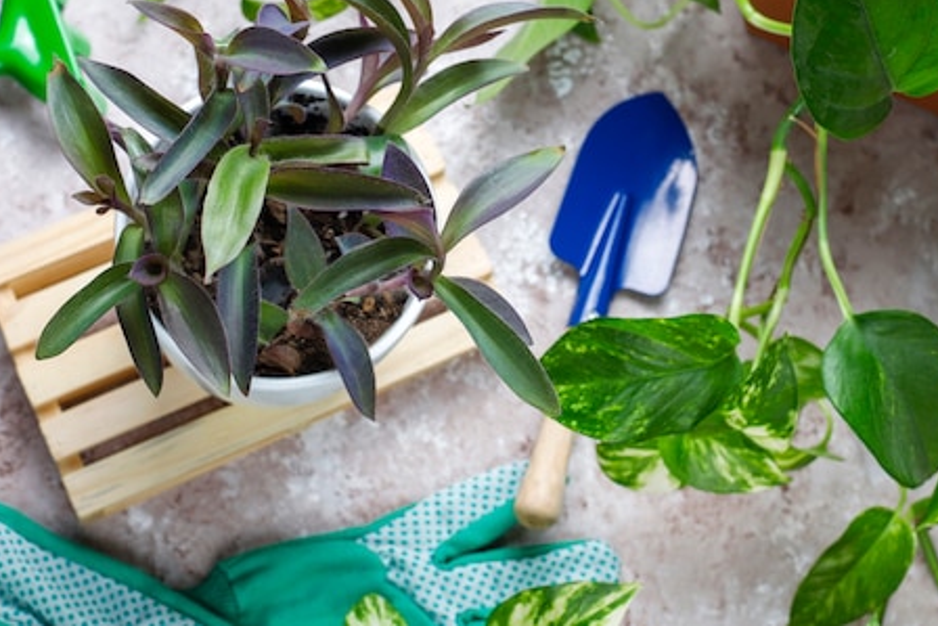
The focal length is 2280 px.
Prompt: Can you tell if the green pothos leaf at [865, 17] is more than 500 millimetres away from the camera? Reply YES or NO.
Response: YES

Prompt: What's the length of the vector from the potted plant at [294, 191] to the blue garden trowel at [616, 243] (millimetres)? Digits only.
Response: 290

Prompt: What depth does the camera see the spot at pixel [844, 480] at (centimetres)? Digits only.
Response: 108.8

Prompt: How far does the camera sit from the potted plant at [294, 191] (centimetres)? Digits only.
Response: 82.9

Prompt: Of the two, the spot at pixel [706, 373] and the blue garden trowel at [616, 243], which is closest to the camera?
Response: spot at pixel [706, 373]

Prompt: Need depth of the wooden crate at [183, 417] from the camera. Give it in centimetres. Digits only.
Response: 106.5

